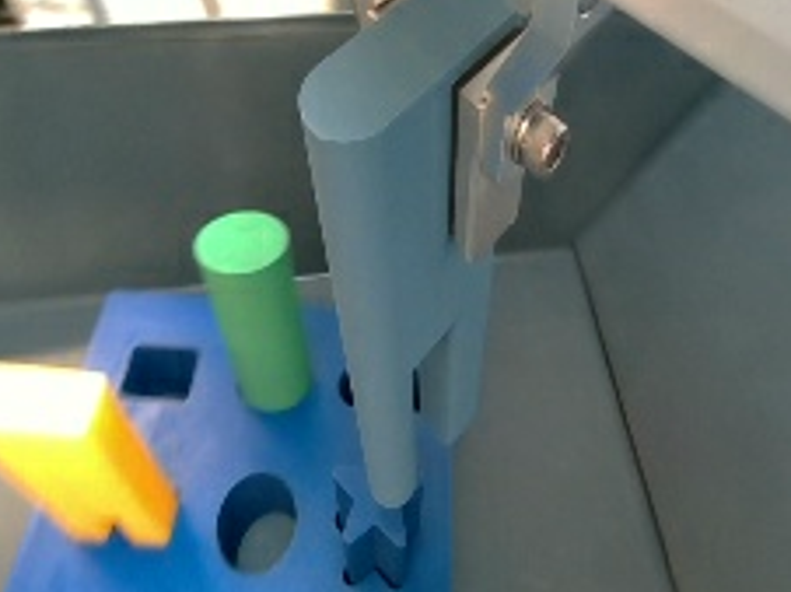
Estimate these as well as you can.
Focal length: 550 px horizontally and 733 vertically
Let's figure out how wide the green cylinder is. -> roughly 1.6 inches
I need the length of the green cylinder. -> Around 3.9 inches, longest side.
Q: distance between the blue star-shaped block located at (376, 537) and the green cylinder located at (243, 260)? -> I'd say 4.6 inches.
